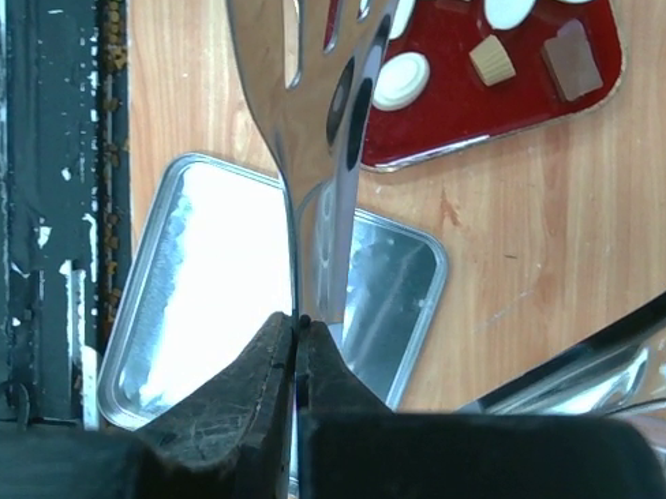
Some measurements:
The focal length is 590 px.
> the depth at point (6, 47)?
[A] 148 cm
[B] 38 cm
[C] 75 cm
B
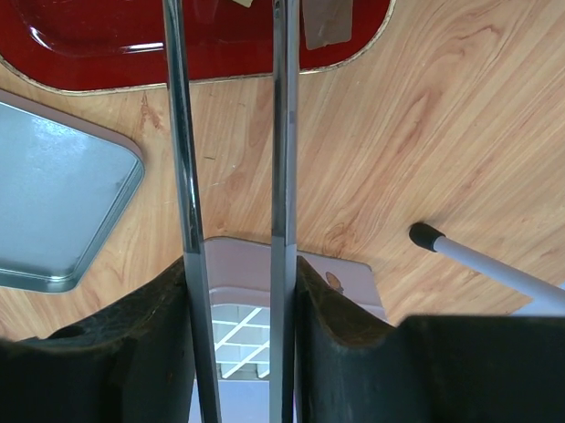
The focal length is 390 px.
> the depth at point (169, 304)?
[A] 19 cm
[B] 13 cm
[C] 9 cm
C
